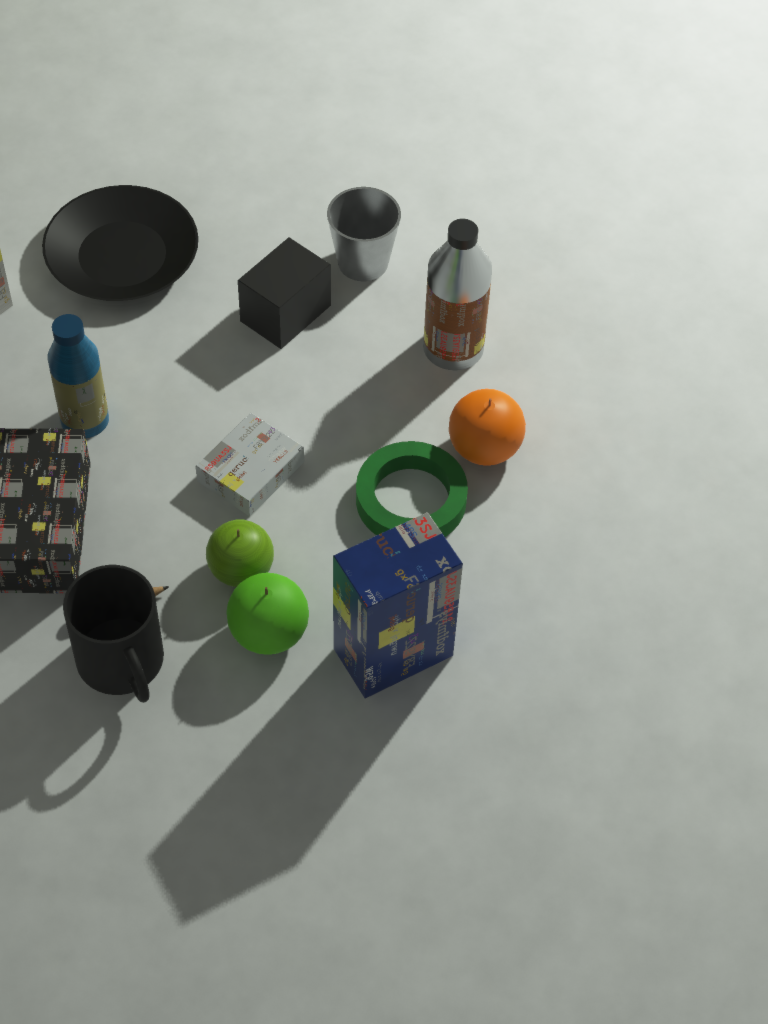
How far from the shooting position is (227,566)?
5.719 feet

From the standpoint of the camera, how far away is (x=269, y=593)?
170.0 centimetres

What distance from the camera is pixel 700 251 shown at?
2.043m

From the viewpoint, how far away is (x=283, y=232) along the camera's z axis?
204.6cm

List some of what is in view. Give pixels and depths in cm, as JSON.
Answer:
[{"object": "box", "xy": [284, 292], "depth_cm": 190.8}]

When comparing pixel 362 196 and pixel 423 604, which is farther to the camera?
pixel 362 196

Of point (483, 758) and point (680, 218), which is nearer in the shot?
point (483, 758)

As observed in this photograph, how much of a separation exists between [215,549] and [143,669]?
0.445 ft

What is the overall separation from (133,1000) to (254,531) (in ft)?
1.478

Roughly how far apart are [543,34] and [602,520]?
71.0 centimetres

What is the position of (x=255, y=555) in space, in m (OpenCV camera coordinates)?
(-0.122, 0.041, 1.745)

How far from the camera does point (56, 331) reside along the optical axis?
1.768m

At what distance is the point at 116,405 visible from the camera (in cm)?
190.7

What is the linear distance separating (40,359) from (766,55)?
37.62 inches

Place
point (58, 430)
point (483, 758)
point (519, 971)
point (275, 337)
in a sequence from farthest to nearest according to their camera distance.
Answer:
point (275, 337) → point (58, 430) → point (483, 758) → point (519, 971)

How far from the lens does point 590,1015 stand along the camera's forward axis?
1556 mm

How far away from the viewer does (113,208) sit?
2.046 meters

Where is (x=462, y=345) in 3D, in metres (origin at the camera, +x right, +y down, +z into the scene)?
(0.081, -0.173, 1.908)
